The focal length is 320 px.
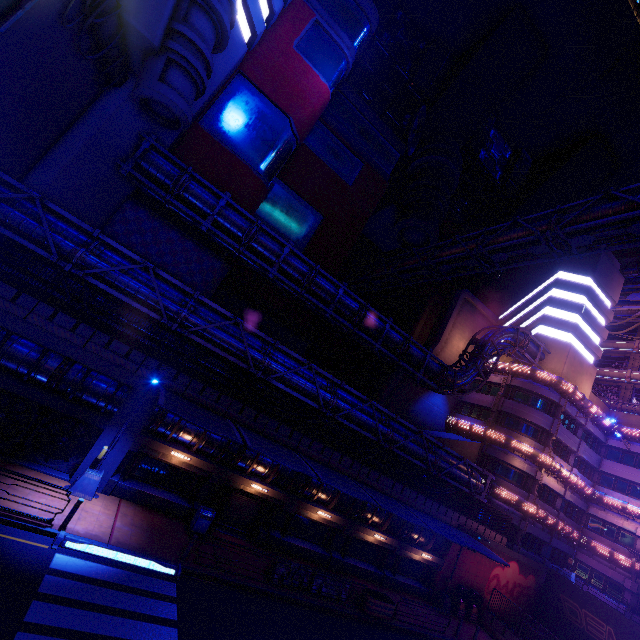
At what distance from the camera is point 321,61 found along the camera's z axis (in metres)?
26.0

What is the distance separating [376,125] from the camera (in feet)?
124

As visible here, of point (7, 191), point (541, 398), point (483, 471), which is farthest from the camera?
point (541, 398)

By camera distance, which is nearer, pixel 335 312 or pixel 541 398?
pixel 335 312

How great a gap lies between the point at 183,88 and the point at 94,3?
384 cm

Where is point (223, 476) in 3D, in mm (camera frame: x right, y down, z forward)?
(-5438, 8818, 18031)

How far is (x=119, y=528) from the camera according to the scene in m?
13.9

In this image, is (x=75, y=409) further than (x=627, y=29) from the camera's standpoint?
No

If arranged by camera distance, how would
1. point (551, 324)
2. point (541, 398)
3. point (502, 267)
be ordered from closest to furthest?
point (502, 267) < point (541, 398) < point (551, 324)

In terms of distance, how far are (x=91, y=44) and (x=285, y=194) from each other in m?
20.5

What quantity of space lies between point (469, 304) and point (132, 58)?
3832 cm

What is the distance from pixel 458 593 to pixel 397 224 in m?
37.0

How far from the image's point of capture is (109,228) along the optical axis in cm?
1877

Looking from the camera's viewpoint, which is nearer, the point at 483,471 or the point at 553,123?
the point at 483,471

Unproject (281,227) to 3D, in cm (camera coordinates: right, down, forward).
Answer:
(-391, -939, 3250)

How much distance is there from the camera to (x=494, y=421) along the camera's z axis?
3381 cm

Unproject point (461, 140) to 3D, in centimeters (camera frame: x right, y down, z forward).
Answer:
(2377, -3015, 5375)

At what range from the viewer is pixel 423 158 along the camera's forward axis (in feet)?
147

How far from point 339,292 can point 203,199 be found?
431 inches

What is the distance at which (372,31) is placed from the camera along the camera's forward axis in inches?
1144

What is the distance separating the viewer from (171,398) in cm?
1482

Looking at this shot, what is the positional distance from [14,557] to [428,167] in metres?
51.7

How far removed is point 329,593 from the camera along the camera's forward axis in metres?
17.2
